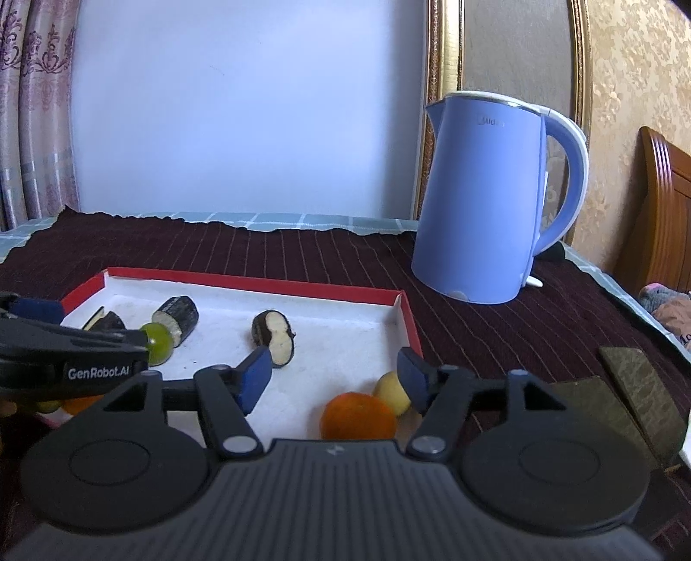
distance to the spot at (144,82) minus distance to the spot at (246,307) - 42.9 cm.
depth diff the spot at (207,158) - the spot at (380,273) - 41.8 cm.
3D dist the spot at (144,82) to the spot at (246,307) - 90.0 cm.
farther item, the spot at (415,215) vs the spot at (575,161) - The spot at (415,215).
